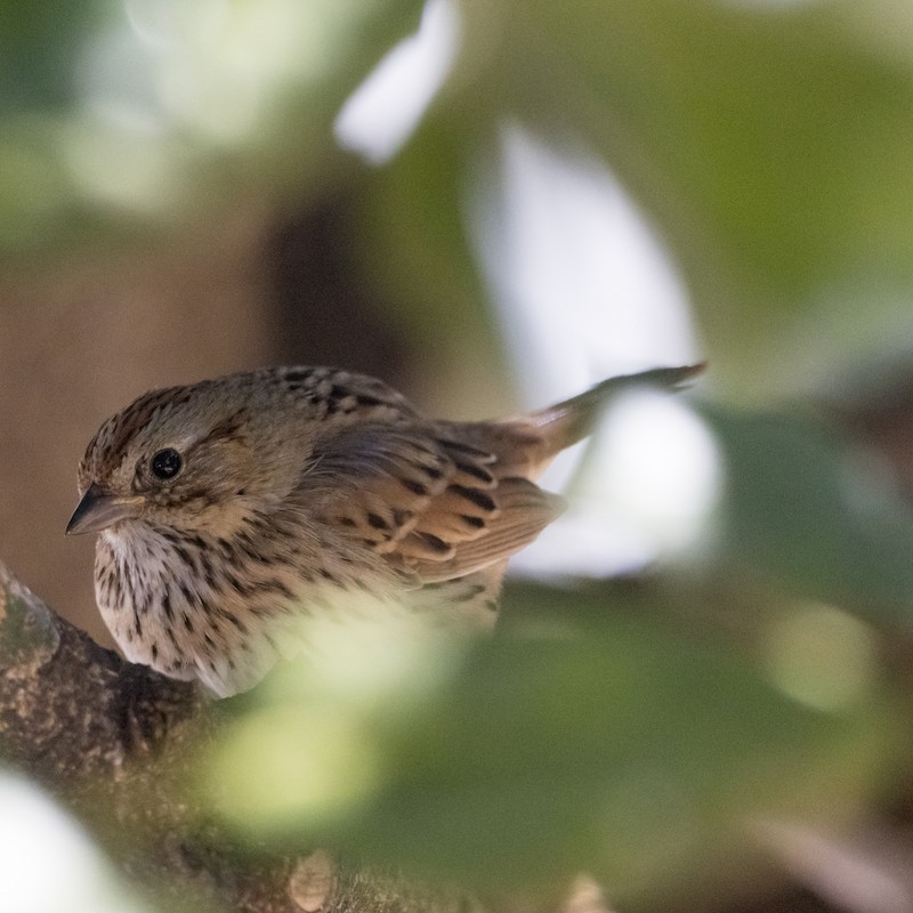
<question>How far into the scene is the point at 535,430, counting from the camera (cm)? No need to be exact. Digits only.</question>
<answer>52</answer>
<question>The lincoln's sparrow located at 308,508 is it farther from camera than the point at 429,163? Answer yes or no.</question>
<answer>yes</answer>
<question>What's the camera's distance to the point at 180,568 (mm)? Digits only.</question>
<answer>459</answer>
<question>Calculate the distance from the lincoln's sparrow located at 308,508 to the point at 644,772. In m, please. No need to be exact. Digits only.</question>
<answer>0.23</answer>
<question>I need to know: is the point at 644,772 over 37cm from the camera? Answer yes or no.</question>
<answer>no</answer>
